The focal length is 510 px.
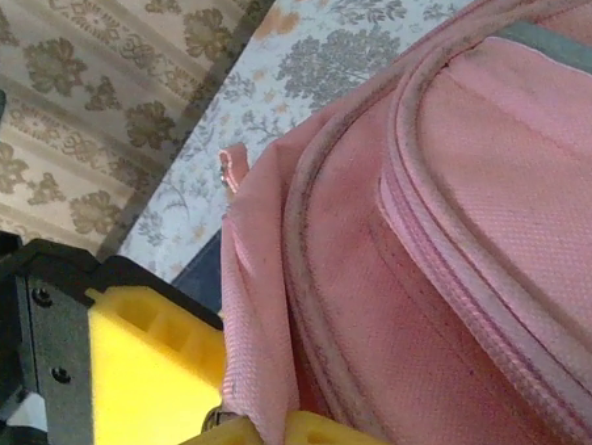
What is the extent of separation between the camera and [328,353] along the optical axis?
0.397 feet

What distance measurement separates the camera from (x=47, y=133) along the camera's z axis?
61.3 cm

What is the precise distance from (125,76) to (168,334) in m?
0.58

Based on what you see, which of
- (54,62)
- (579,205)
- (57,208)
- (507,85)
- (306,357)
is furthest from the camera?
(57,208)

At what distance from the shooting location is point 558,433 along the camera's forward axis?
0.12 meters

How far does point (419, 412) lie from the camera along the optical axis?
122mm

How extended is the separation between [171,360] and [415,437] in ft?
0.20

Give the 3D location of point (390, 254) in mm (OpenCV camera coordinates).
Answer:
(27, 9, 150)

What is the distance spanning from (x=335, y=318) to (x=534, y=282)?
52mm

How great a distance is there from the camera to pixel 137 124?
67.2 centimetres

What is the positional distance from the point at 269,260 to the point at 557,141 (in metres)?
0.10

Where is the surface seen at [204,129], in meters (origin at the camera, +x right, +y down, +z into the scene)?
(-0.112, -0.113, 0.622)

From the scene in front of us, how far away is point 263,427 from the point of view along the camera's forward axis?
8.1 centimetres

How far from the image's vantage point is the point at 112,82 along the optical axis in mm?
633

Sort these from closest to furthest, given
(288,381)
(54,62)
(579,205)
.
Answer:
(288,381)
(579,205)
(54,62)

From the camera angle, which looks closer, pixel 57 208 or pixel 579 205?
pixel 579 205

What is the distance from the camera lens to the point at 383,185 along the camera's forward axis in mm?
161

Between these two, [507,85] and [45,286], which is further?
[507,85]

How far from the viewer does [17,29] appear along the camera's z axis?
55.2cm

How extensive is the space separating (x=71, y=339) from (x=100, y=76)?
564 mm

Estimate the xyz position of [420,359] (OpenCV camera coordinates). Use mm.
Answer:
(31, 35, 130)

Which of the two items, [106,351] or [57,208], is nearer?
[106,351]

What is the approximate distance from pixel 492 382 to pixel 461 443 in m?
0.02
